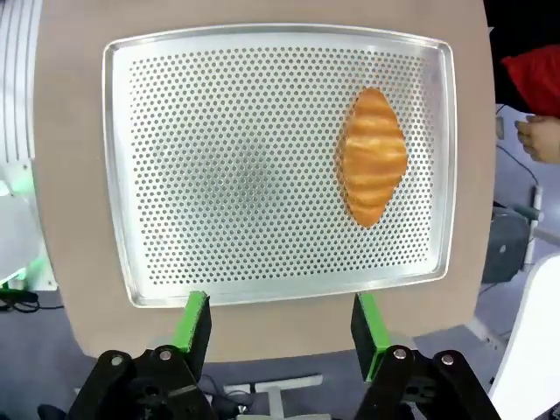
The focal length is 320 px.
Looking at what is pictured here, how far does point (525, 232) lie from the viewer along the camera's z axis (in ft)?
3.138

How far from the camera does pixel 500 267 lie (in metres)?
0.970

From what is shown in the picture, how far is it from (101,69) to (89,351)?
376mm

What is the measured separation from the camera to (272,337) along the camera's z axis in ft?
1.279

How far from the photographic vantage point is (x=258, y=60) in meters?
0.307

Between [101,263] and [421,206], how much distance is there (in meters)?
0.401

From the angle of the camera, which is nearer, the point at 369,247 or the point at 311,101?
the point at 311,101

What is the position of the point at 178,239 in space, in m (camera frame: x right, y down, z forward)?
(-0.115, 0.026, 0.344)

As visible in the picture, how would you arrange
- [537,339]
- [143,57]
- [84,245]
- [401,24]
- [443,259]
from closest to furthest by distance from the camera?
[143,57]
[401,24]
[84,245]
[443,259]
[537,339]

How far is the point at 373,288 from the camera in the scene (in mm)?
376

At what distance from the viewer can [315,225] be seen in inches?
14.05

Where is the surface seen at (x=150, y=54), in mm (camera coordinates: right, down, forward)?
(-141, -174, 291)

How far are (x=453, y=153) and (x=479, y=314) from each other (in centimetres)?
168.2

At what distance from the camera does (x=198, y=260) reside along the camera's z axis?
0.351 meters

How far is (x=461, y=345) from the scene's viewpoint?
1569 millimetres

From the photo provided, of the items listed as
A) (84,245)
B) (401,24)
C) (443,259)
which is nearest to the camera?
(401,24)

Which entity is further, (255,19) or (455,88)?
(455,88)

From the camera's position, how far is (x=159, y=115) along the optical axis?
1.020 ft

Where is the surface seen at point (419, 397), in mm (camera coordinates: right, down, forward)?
(46, 60, 86)

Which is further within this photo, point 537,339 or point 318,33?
point 537,339

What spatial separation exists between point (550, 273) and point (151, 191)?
0.676 metres

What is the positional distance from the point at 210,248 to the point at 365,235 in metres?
0.180

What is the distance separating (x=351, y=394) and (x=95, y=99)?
1.791 meters
